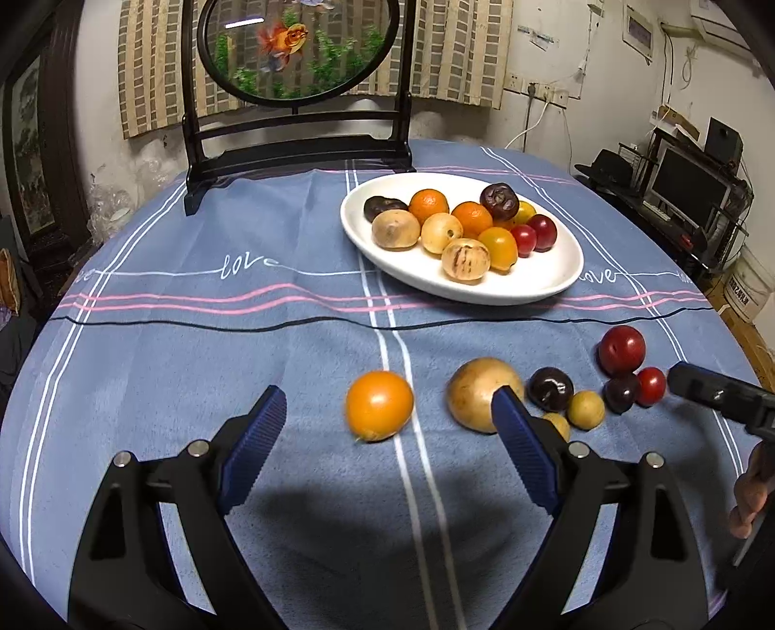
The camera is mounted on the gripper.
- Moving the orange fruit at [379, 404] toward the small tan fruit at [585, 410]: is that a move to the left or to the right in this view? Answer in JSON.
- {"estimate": "right"}
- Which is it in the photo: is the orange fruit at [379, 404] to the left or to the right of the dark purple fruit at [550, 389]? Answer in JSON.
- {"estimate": "left"}
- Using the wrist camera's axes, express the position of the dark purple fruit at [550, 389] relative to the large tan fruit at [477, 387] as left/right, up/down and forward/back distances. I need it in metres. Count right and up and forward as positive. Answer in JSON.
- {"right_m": 0.053, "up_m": -0.008, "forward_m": 0.009}
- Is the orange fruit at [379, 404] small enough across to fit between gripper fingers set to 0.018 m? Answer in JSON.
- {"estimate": false}
